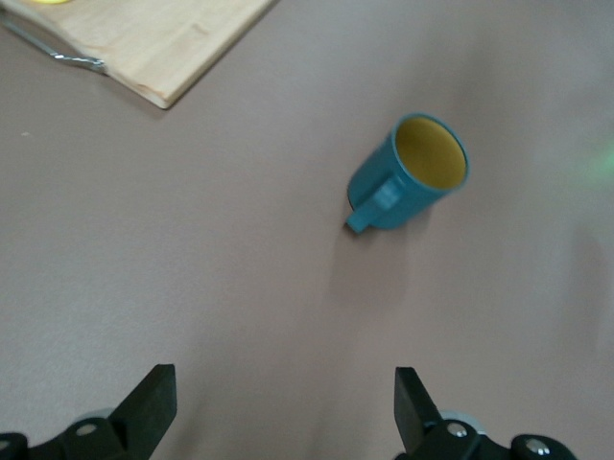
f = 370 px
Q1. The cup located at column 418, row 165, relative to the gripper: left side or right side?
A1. right

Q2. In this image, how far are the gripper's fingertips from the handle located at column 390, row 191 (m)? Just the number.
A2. 0.192

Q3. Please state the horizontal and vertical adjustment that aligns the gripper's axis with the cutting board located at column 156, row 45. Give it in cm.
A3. left 13.8 and up 22.7

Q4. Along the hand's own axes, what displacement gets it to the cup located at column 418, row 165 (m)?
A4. right 0.119, up 0.112 and forward 0.217

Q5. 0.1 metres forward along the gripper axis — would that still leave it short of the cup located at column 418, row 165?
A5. yes

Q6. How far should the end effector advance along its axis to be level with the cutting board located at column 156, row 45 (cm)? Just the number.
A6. 21.3

